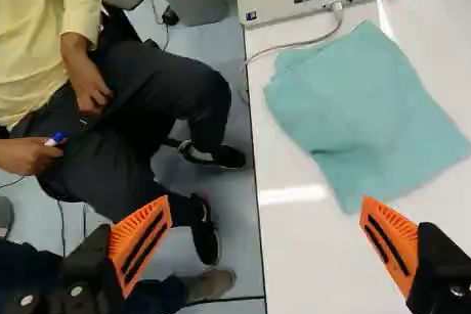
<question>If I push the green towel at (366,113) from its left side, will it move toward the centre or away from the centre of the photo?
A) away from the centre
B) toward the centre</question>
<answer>A)</answer>
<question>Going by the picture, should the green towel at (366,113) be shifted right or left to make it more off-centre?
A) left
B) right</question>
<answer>B)</answer>
